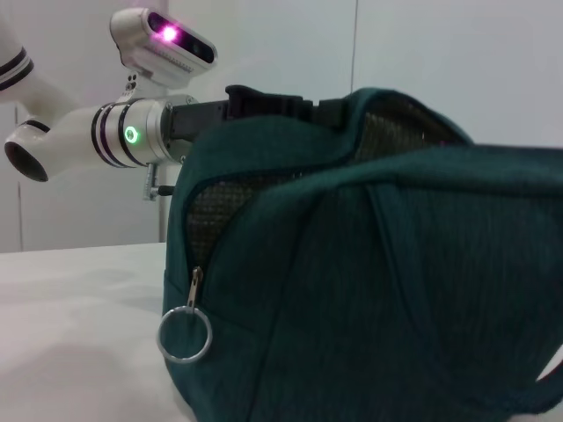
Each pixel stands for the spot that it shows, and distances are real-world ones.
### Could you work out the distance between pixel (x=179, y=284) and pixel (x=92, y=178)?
Around 1184 mm, point to point.

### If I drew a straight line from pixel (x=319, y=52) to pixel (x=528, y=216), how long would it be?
That's roughly 656 mm.

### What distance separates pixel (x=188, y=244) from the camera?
Maybe 306 mm.

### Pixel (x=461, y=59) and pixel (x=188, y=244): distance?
It comes to 484 mm.

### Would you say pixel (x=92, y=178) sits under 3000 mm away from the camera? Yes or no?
Yes.

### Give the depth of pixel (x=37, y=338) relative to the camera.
461 mm or so.

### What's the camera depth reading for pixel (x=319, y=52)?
867 mm from the camera.

